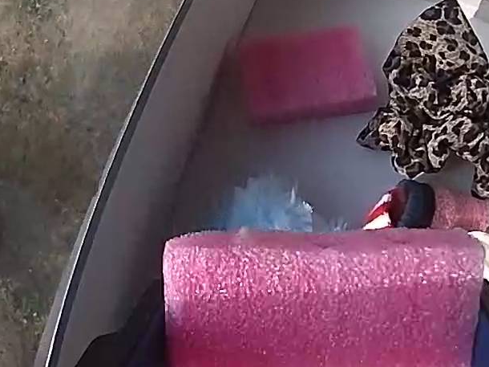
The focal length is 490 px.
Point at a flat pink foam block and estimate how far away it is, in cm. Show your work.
Position in the image: (307, 74)
Edge pixels: (242, 83), (371, 66)
Size in the image = √((371 − 242)² + (83 − 66)²) = 130 px
True size ≈ 7.1 cm
Depth = focal length × true size ÷ size in the image = 490 × 7.1 ÷ 130 = 26.8 cm
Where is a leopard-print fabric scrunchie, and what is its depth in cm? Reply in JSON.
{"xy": [451, 106], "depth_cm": 24.6}
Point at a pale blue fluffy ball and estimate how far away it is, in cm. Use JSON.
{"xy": [267, 206], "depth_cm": 22.3}
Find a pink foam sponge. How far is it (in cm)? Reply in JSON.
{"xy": [323, 323], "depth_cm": 9.9}
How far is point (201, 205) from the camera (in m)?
0.263
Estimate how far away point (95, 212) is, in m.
0.166
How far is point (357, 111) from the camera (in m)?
0.272
